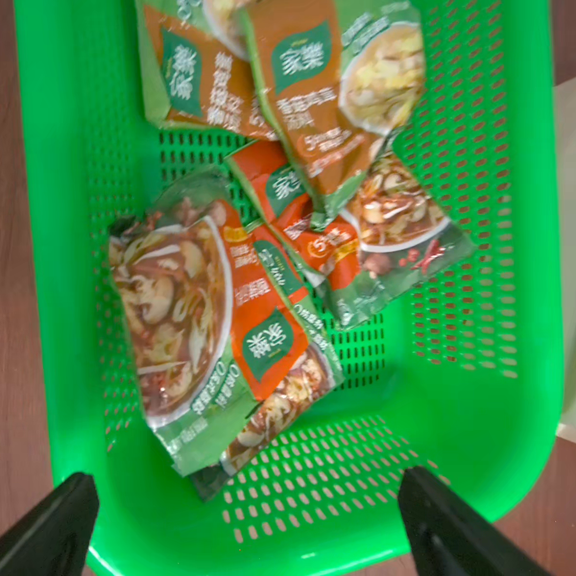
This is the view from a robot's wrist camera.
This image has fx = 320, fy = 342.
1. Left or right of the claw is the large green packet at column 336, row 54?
right
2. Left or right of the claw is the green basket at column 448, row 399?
right
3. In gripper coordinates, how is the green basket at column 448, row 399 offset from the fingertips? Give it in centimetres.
right 13.8; down 7.6; forward 10.9
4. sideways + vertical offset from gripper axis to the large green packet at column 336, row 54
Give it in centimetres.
right 5.4; up 12.3
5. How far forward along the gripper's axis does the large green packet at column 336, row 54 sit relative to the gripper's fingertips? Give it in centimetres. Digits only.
18.5
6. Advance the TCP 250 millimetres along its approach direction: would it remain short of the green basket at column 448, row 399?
no
